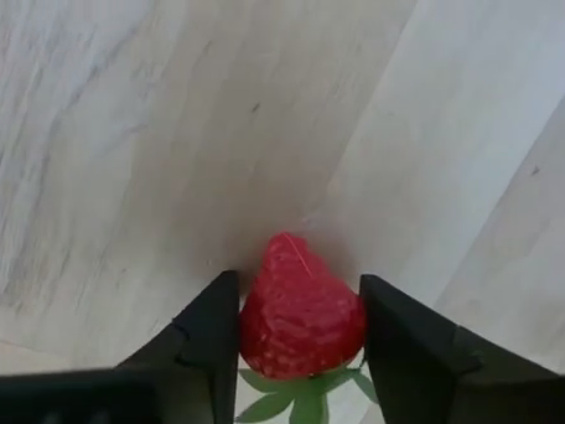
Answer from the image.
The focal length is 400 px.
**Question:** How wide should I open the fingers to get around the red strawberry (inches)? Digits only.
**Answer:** 1.1

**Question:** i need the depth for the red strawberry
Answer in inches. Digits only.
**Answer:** 3.5

